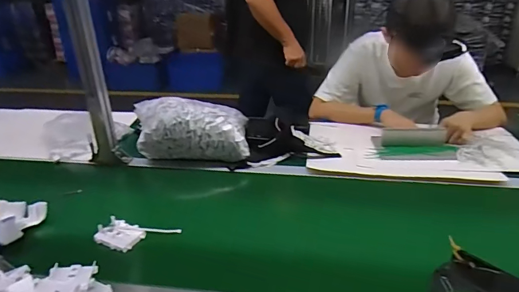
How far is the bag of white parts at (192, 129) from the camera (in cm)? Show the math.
Edges: (135, 114), (247, 118)
True size ≈ 31.3 cm
Apparent size = √((247 - 135)² + (118 - 114)²) = 112 px
Focal length ≈ 390 px
Distance from the camera = focal length · true size / apparent size = 390 · 31.3 / 112 = 109.0 cm
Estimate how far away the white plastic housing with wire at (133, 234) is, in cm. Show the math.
Edges: (93, 239), (181, 229)
True size ≈ 18.0 cm
Apparent size = √((181 - 93)² + (239 - 229)²) = 89 px
Distance from the camera = focal length · true size / apparent size = 390 · 18.0 / 89 = 78.9 cm
